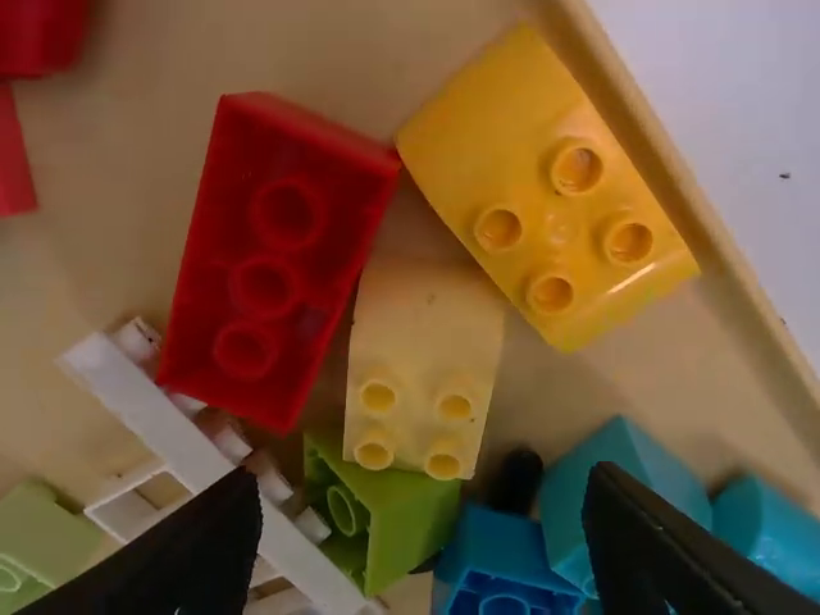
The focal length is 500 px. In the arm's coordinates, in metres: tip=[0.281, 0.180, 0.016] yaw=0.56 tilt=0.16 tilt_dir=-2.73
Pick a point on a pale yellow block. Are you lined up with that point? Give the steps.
Pale yellow block: at (424, 322)
Where the gripper would land: (438, 424)
Gap right in the picture ≈ -0.003 m
Gap up in the picture ≈ 0.024 m
Picture right, in the arm's axes = (cos(yaw), sin(yaw)) = (cos(0.56), sin(0.56)) = (0.847, 0.531)
Picture up, in the arm's axes = (-sin(yaw), cos(yaw)) = (-0.531, 0.847)
Move = gap right × picture right + gap up × picture up = -0.003 × (0.847, 0.531) + 0.024 × (-0.531, 0.847) = (-0.015, 0.019) m
New position = tip + move = (0.281, 0.180) + (-0.015, 0.019) = (0.266, 0.199) m
Length of the move = √((-0.015)² + 0.019²) = 0.024 m
Lined up (within 0.02 m)? 0.024 ≥ 0.02, so no
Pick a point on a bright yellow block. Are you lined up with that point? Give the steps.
Bright yellow block: at (525, 141)
Where the gripper would land: (438, 424)
Gap right in the picture ≈ 0.015 m
Gap up in the picture ≈ 0.061 m
Picture right, in the arm's axes = (cos(yaw), sin(yaw)) = (cos(0.56), sin(0.56)) = (0.847, 0.531)
Picture up, in the arm's axes = (-sin(yaw), cos(yaw)) = (-0.531, 0.847)
Move = gap right × picture right + gap up × picture up = 0.015 × (0.847, 0.531) + 0.061 × (-0.531, 0.847) = (-0.020, 0.060) m
New position = tip + move = (0.281, 0.180) + (-0.020, 0.060) = (0.261, 0.240) m
Length of the move = √((-0.020)² + 0.060²) = 0.063 m
Lined up (within 0.02 m)? 0.063 ≥ 0.02, so no
